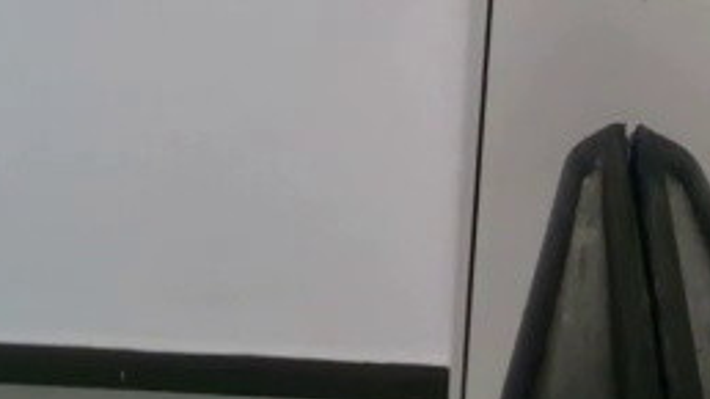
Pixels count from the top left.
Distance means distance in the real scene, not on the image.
Going straight from point (334, 378) to point (474, 169) covers 0.582 m.
Going straight from point (521, 37) to point (72, 397) covers 0.805 m.
Going straight from point (149, 334) to point (45, 293) covers 0.111 m.
